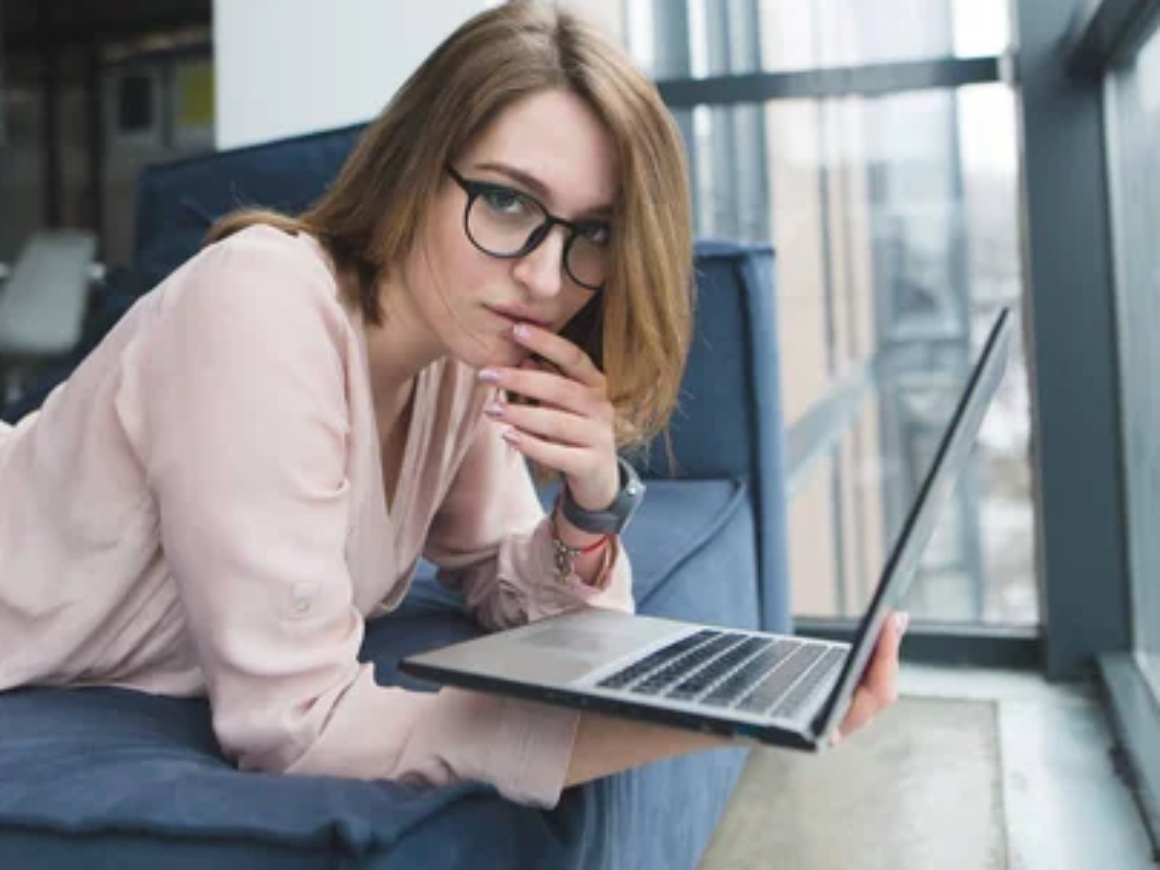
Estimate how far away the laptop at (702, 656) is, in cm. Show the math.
Endpoints: (402, 672), (1017, 314)
True size ≈ 44.4 cm
Apparent size = sqrt((1017 - 402)^2 + (672 - 314)^2) = 712 px
Focal length ≈ 1160 px
Depth = focal length * true size / apparent size = 1160 * 44.4 / 712 = 72.3 cm
